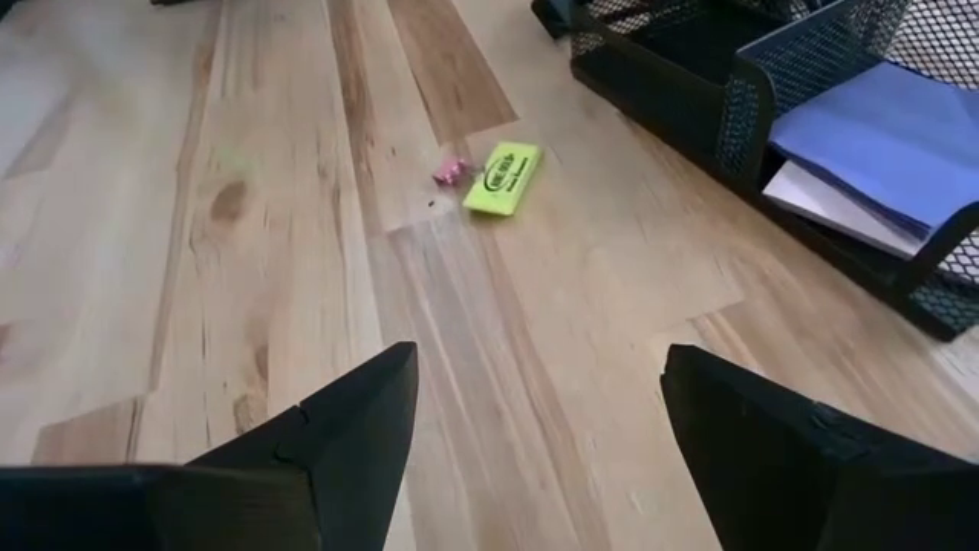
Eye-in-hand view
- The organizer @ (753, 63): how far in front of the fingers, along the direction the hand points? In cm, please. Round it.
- Around 8cm forward.
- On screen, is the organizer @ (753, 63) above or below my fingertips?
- In the 2D image, the organizer @ (753, 63) is above the fingertips.
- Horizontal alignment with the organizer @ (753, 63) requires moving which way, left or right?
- For the organizer @ (753, 63), it's right.
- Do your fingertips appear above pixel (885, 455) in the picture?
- Yes.
